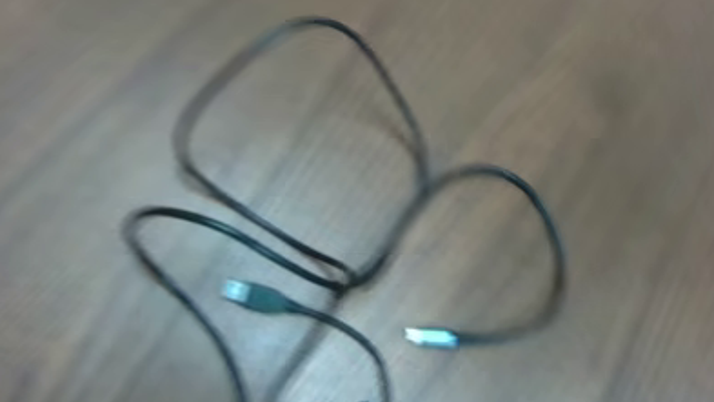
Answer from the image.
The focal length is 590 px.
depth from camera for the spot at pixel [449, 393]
It's roughly 38.5 centimeters from the lens.
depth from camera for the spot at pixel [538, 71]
It's roughly 47.2 centimeters from the lens.
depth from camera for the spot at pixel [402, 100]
It's roughly 44.1 centimeters from the lens.
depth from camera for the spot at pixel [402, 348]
It's roughly 38.8 centimeters from the lens.
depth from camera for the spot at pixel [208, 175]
It's roughly 39.7 centimeters from the lens.
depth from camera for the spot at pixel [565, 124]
It's roughly 46.3 centimeters from the lens.
